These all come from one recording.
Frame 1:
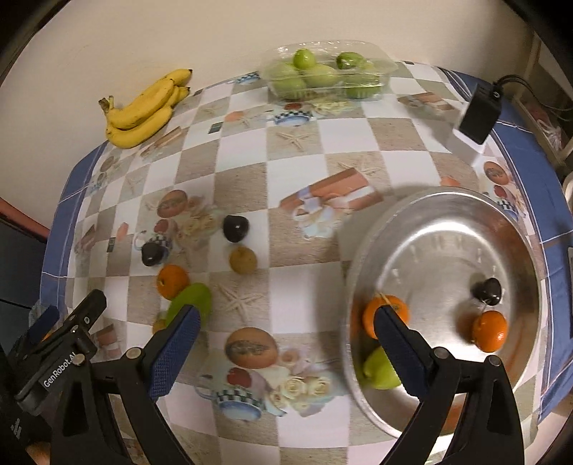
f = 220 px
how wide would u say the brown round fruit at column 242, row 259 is 2.6 centimeters
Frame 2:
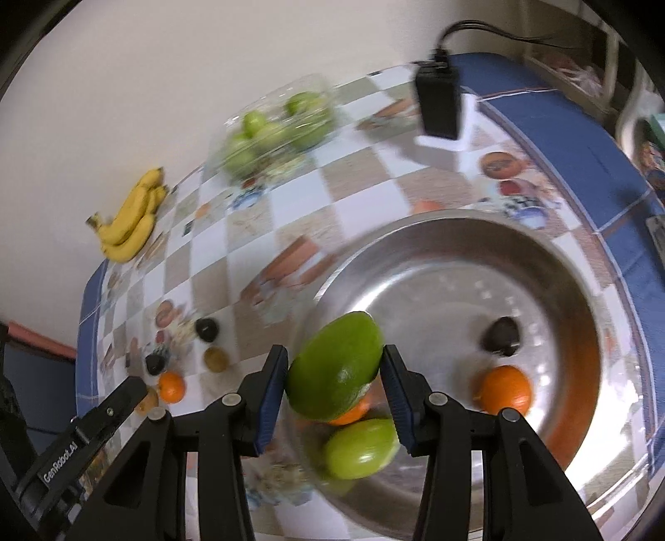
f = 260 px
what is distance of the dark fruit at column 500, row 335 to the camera 13.7 centimeters
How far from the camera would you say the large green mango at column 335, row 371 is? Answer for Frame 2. 10.0 centimeters
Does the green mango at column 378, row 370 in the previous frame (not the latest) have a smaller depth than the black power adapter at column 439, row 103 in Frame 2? yes
